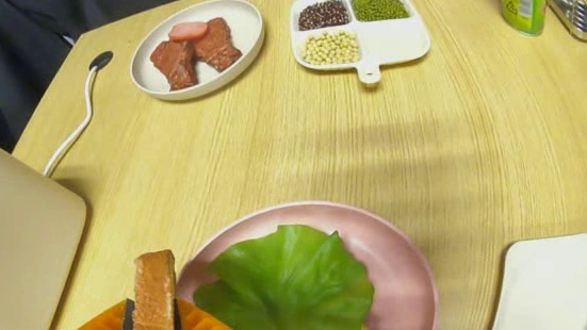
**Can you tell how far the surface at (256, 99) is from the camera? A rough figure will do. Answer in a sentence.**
Relative to the camera, the surface at (256, 99) sits at a depth of 390 mm.

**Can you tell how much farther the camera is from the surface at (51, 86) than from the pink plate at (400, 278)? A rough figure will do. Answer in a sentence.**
The extra depth of the surface at (51, 86) over the pink plate at (400, 278) is 336 mm.

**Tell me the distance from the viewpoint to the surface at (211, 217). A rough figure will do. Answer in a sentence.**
The camera is separated from the surface at (211, 217) by 320 mm.

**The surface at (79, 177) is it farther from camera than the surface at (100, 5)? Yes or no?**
No

